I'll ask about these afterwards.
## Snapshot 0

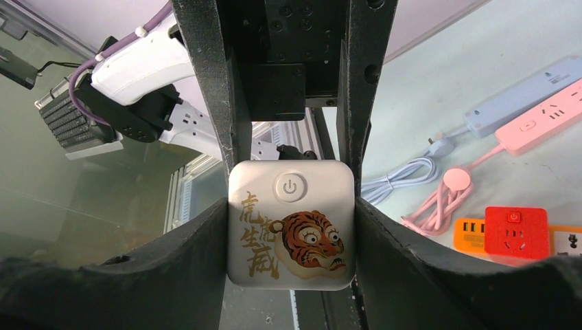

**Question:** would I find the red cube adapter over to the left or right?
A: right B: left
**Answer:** A

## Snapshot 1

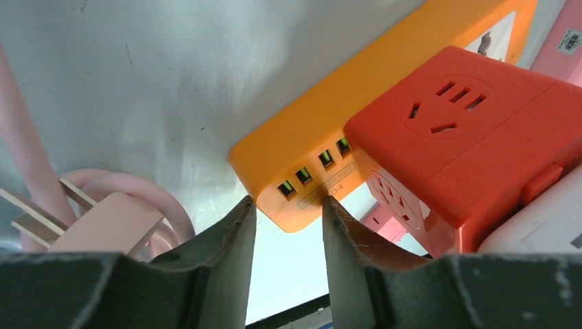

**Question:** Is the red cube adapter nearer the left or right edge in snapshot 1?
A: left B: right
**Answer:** B

